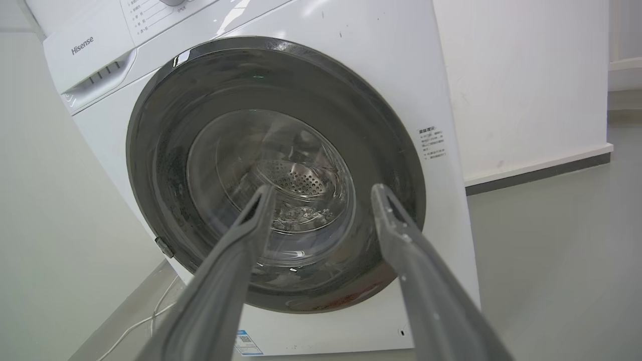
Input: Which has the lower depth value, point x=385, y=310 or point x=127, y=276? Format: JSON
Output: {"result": "point x=385, y=310"}
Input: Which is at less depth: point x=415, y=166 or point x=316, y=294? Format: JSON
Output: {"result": "point x=415, y=166"}
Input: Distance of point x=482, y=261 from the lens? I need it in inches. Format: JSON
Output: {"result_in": 28.3}
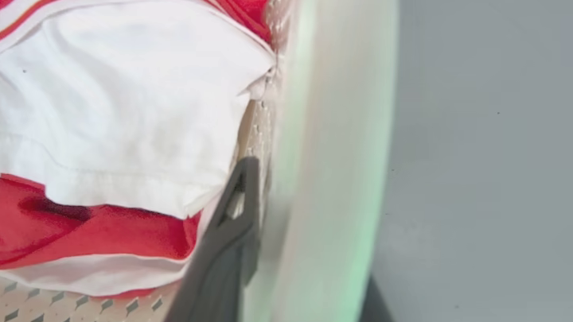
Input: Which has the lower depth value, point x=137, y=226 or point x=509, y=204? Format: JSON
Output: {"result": "point x=137, y=226"}
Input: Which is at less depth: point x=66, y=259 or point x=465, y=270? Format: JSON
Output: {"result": "point x=66, y=259"}
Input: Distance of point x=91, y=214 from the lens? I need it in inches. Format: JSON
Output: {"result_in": 8.4}
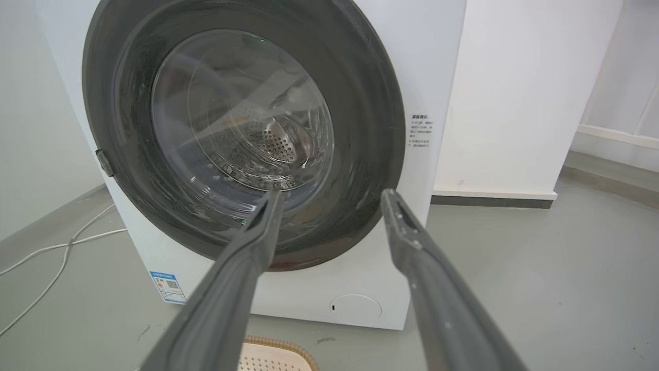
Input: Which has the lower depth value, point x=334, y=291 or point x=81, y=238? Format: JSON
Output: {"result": "point x=334, y=291"}
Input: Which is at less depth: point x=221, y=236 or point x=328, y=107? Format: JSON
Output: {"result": "point x=328, y=107"}
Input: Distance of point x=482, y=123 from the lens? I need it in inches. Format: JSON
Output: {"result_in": 36.4}
